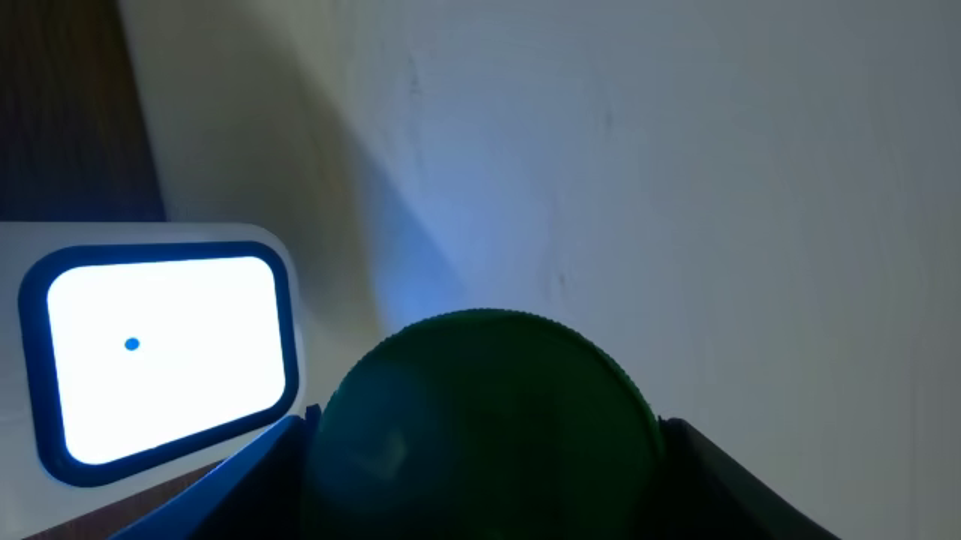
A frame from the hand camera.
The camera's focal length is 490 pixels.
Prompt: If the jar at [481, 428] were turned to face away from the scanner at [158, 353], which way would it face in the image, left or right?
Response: right

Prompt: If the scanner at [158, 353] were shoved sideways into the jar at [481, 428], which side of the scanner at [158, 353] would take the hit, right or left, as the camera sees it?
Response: right

